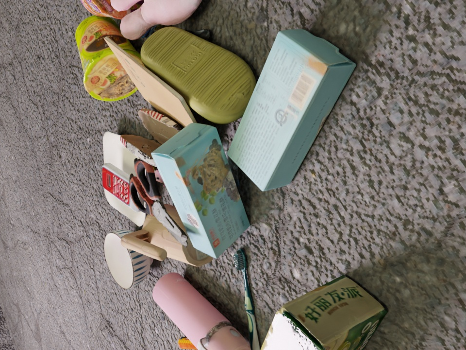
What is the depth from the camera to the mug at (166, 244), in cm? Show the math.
Edges: (165, 204), (209, 262)
True span parallel to the image plane ≈ 11.3 cm
Span in the image = √((209 − 165)² + (262 − 204)²) = 73 px
Focal length ≈ 450 px
Distance = focal length × true span ÷ span in the image = 450 × 11.3 ÷ 73 = 69.7 cm
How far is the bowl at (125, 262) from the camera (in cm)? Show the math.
Edges: (106, 234), (142, 281)
True span parallel to the image plane ≈ 11.6 cm
Span in the image = √((142 − 106)² + (281 − 234)²) = 59 px
Distance = focal length × true span ÷ span in the image = 450 × 11.6 ÷ 59 = 88.5 cm
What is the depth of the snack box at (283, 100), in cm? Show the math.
Edges: (323, 38), (248, 176)
True span parallel to the image plane ≈ 17.9 cm
Span in the image = √((323 − 248)² + (176 − 38)²) = 157 px
Distance = focal length × true span ÷ span in the image = 450 × 17.9 ÷ 157 = 51.3 cm
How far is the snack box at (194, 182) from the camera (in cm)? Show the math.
Edges: (179, 130), (230, 245)
True span parallel to the image plane ≈ 16.6 cm
Span in the image = √((230 − 179)² + (245 − 130)²) = 126 px
Distance = focal length × true span ÷ span in the image = 450 × 16.6 ÷ 126 = 59.3 cm
